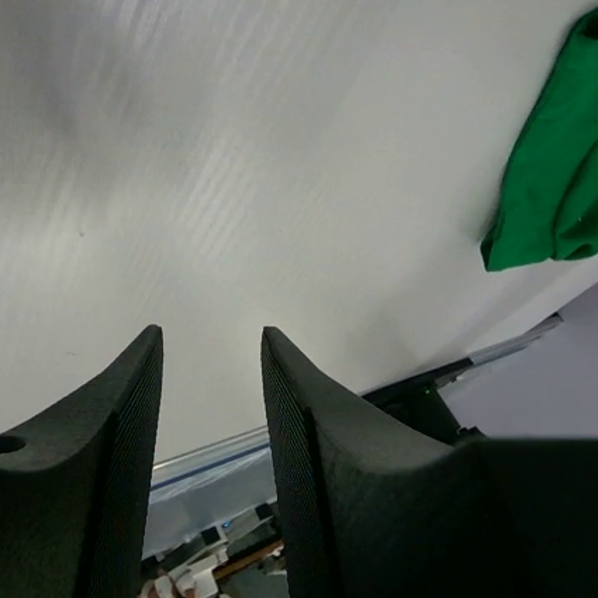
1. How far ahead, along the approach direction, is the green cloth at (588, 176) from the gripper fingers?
Along the tool axis, the green cloth at (588, 176) sits beyond the tool tip by 11.5 cm.
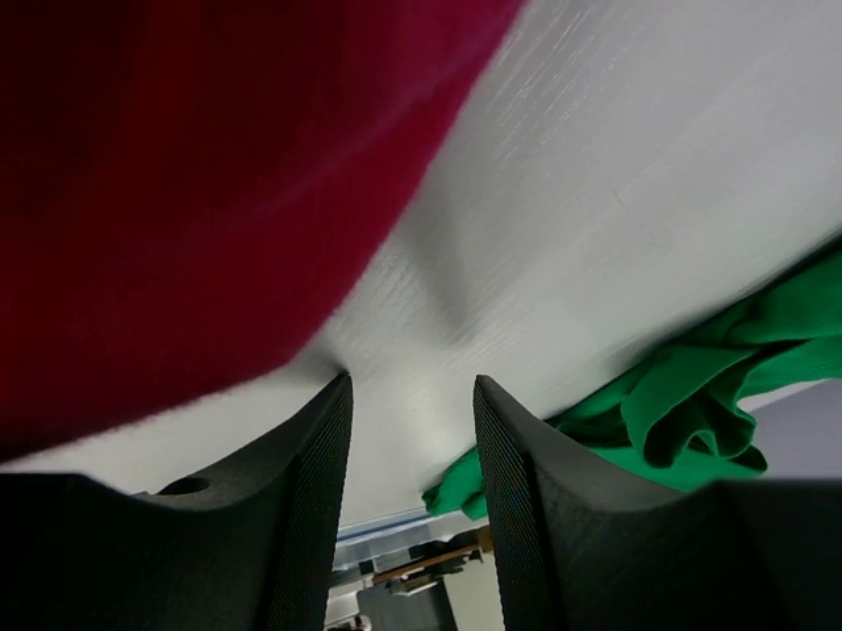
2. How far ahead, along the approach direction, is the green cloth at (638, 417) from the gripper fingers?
Along the tool axis, the green cloth at (638, 417) sits beyond the tool tip by 2.2 cm.
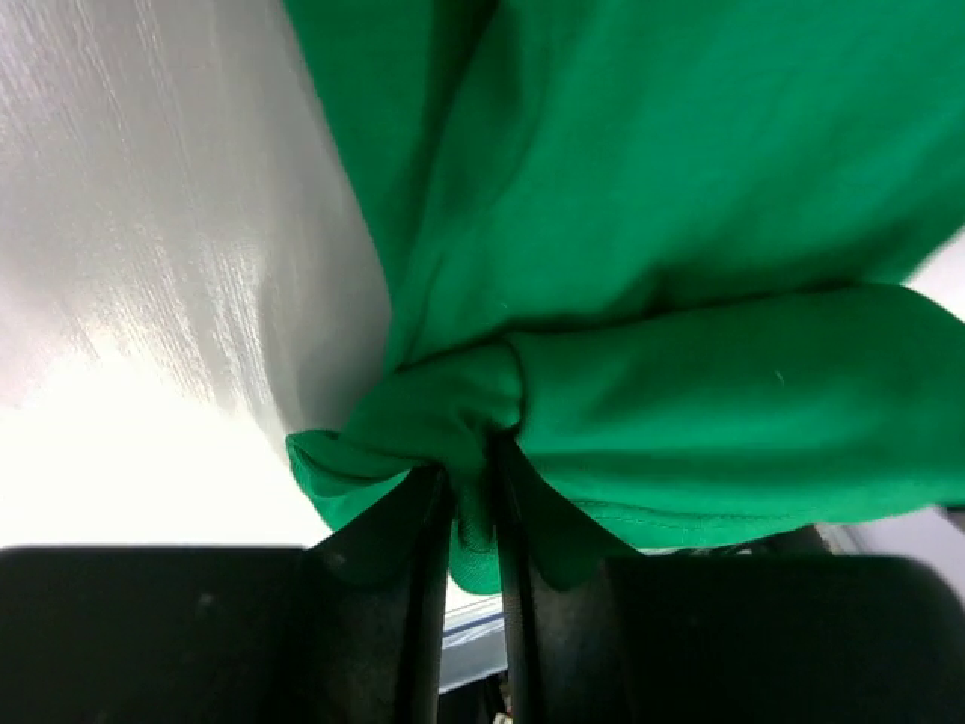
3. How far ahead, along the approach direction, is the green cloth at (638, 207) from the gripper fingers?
Along the tool axis, the green cloth at (638, 207) sits beyond the tool tip by 1.2 cm.
